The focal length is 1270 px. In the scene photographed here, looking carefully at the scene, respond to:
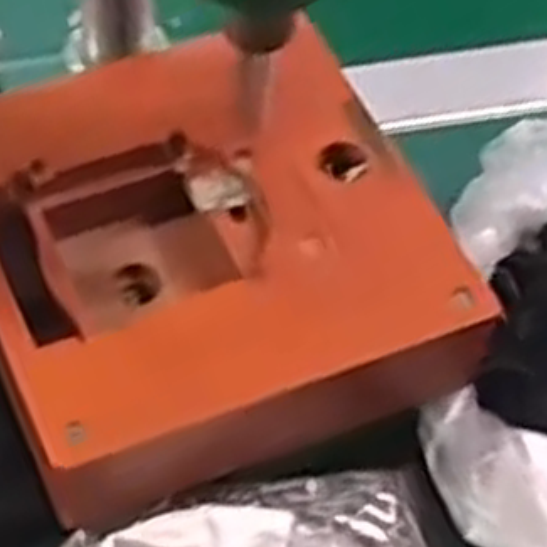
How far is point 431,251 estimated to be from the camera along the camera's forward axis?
41.8cm

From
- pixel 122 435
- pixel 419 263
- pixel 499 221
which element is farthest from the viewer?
pixel 499 221

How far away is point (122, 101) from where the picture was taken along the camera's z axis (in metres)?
0.45

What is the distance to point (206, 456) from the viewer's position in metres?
0.42

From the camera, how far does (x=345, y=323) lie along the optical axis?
15.87 inches

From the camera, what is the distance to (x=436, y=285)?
1.347 ft

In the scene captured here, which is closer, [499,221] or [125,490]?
[125,490]

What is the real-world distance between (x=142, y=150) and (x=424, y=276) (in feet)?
0.35

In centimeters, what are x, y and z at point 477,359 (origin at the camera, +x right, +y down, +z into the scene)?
(7.0, 3.0, 44.3)

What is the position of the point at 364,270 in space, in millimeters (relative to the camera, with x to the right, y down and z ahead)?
(29, -1, 411)

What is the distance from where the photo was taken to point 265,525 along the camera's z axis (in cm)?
40.0

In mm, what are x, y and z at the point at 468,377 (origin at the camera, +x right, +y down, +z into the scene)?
(67, 36, 441)

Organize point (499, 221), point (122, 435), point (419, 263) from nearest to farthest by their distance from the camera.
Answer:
point (122, 435) < point (419, 263) < point (499, 221)

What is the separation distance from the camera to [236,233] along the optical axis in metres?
0.43

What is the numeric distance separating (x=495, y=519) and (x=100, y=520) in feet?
0.42

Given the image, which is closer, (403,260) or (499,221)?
(403,260)

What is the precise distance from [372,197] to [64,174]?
0.347ft

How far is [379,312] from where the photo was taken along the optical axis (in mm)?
406

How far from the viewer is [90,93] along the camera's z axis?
0.45 meters

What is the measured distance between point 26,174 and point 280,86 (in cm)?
9.7

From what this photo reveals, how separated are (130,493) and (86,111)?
0.446 ft

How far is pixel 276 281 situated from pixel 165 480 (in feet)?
0.25

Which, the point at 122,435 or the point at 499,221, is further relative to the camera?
the point at 499,221
